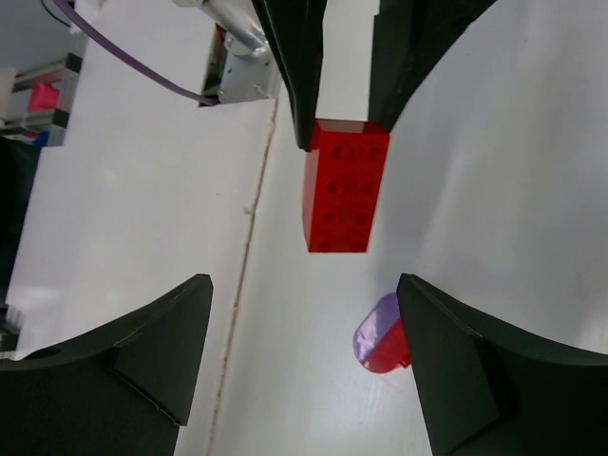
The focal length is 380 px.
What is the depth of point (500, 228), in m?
0.263
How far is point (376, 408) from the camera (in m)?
0.292
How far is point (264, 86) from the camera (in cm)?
40.8
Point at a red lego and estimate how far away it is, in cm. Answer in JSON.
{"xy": [347, 157], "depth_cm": 16.5}
